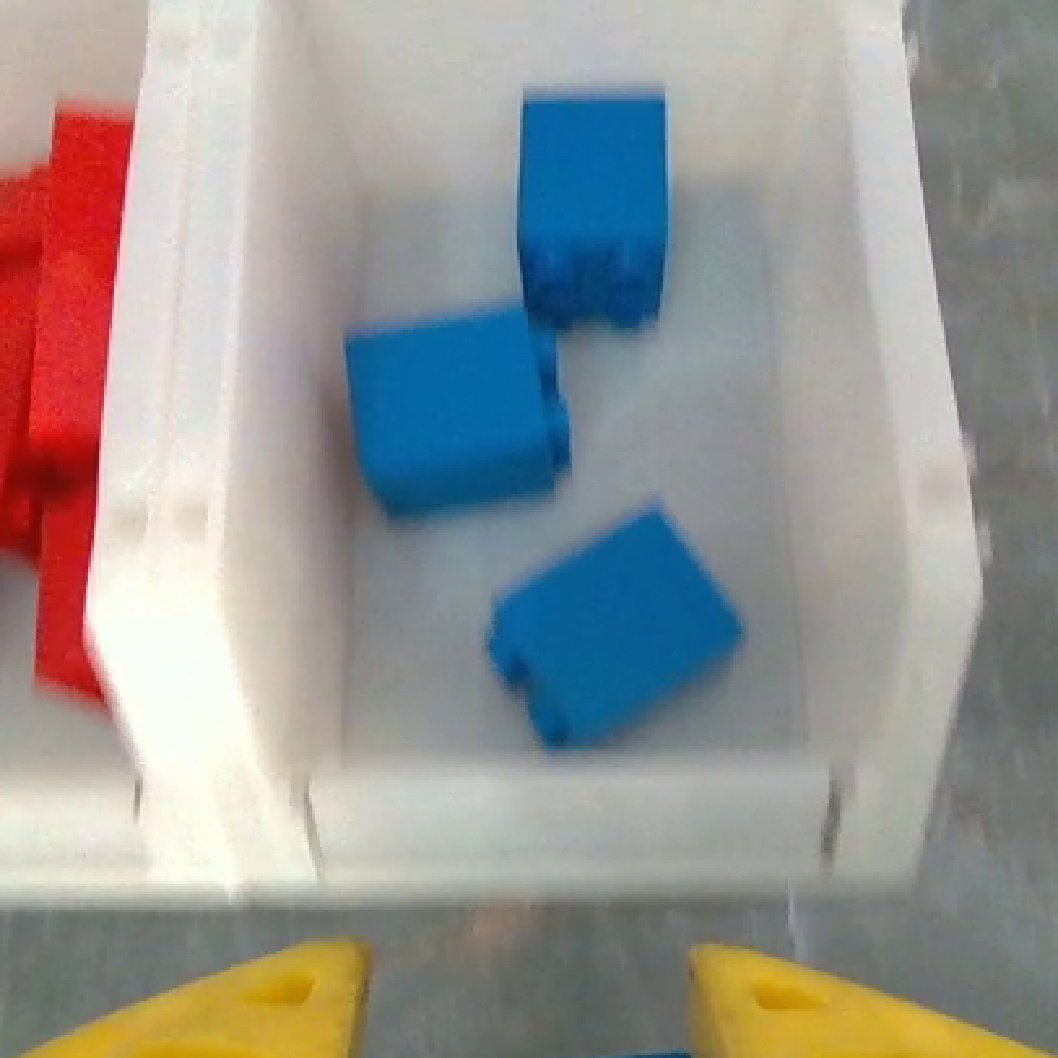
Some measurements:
If a visual-servo error is the blue lego at (625, 619)'s pixel position minus the small blue studded brick at (458, 412)'s, does the x part of that error point right or left? Answer: Right
Does a tool sliding straight from the small blue studded brick at (458, 412) to the blue lego at (625, 619) move toward the image's left edge? Answer: No
